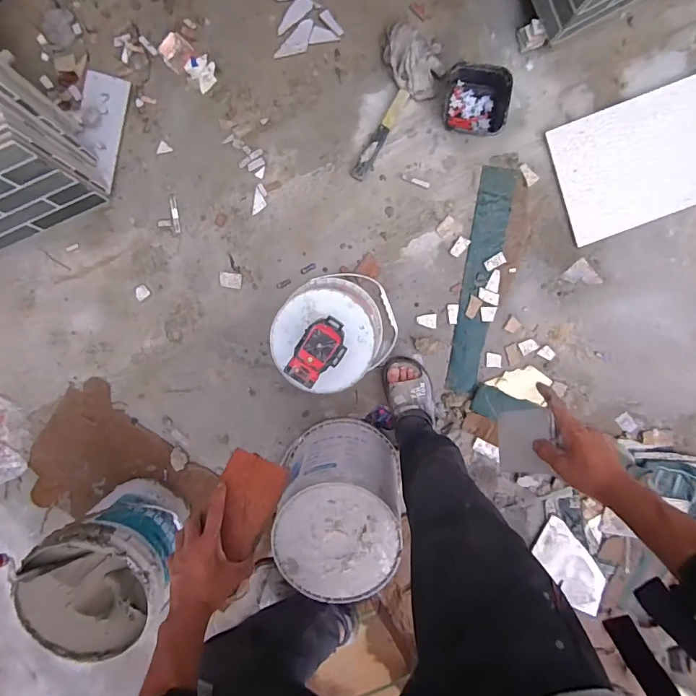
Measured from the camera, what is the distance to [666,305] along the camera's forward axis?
1.193 metres

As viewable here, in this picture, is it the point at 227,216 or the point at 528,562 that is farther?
the point at 227,216

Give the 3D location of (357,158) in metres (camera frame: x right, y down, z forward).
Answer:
(0.023, -0.486, 1.144)

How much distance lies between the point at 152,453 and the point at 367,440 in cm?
63.1

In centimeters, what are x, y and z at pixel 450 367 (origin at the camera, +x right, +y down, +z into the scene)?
(28.5, 5.5, 123.5)

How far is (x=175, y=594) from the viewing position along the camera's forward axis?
54.0cm

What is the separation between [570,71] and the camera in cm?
110.9

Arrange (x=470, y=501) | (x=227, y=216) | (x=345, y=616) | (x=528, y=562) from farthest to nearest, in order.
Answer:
(x=227, y=216), (x=345, y=616), (x=470, y=501), (x=528, y=562)

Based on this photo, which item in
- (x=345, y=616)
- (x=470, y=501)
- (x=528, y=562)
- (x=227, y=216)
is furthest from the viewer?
(x=227, y=216)

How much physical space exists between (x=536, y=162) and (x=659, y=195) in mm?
308

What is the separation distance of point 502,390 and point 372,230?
0.565m

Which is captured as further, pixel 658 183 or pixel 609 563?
pixel 609 563

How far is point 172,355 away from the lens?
4.049 ft

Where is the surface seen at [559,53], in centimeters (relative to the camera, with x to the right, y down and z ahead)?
(52.3, -72.7, 110.2)

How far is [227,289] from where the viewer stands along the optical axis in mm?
1197

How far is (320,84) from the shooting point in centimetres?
112.7

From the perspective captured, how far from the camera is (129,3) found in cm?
110.4

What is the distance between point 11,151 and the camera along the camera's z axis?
3.012ft

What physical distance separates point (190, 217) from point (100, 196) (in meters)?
0.224

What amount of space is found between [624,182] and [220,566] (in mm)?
1242

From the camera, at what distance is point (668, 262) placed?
117.6 centimetres

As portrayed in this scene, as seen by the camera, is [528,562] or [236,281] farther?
[236,281]

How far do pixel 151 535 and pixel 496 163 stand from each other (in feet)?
4.152
